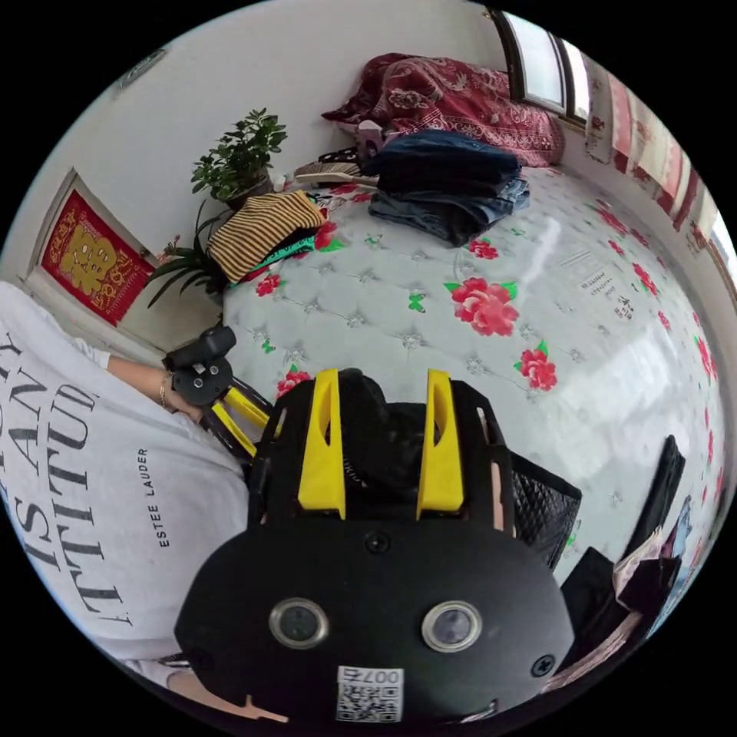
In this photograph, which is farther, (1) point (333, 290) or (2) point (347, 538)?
(1) point (333, 290)

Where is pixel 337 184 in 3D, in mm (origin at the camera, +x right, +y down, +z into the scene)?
(-138, -798, 686)

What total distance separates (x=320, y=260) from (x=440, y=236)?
1.028ft

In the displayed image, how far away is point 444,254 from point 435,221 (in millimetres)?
106

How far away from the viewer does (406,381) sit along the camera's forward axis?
1.159ft

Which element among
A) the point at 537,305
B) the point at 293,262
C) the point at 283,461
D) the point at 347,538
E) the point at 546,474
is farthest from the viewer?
the point at 293,262

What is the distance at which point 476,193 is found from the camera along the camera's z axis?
1.119 feet

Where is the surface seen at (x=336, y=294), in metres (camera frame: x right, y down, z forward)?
(-0.075, -0.181, 0.454)

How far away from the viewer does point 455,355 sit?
0.354 metres

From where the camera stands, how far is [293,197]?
45.5 cm

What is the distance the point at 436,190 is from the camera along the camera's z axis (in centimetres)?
39.1

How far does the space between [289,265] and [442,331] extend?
0.450m

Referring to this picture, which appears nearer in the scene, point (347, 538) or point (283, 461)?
point (347, 538)

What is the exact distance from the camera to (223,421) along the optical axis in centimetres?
23.9

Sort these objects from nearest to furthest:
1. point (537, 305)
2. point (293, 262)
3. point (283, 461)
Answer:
1. point (283, 461)
2. point (537, 305)
3. point (293, 262)

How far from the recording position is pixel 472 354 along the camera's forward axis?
1.142ft

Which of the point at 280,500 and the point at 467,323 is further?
the point at 467,323

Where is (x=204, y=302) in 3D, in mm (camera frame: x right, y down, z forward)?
(-1168, -517, 1207)

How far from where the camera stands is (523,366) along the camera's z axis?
32.1cm

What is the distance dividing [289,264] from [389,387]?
45.4 cm

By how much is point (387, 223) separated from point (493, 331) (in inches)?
16.83

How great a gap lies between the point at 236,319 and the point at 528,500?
2.337ft

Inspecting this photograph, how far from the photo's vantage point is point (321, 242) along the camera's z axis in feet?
1.775
